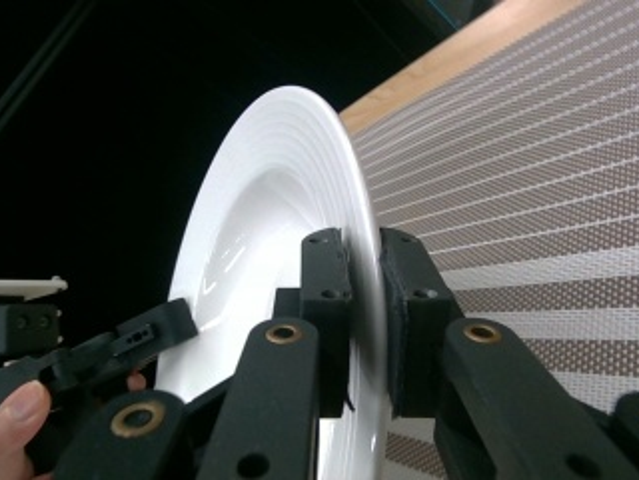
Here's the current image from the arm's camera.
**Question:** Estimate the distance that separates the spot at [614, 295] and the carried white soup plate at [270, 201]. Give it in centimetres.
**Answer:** 14.4cm.

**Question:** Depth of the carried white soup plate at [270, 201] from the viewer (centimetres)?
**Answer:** 21.0cm.

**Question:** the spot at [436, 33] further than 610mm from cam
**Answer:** Yes.

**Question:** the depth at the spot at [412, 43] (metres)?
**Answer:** 1.357m.

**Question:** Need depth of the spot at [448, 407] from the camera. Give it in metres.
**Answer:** 0.073m.

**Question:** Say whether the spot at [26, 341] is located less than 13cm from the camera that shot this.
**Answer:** No.

